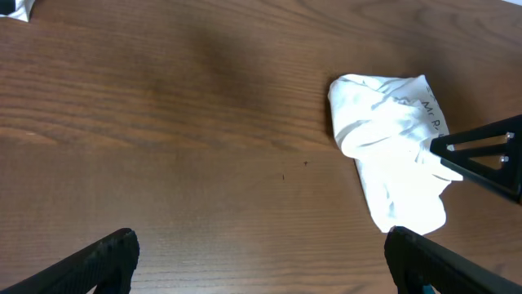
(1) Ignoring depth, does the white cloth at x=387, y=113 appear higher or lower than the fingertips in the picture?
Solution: higher
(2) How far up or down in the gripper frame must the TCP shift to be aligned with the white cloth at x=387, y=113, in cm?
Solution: down by 3.8 cm
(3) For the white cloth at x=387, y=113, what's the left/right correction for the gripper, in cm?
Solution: right by 15.9 cm
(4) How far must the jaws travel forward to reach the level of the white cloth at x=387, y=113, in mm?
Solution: 252 mm
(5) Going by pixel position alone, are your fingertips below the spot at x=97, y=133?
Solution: yes
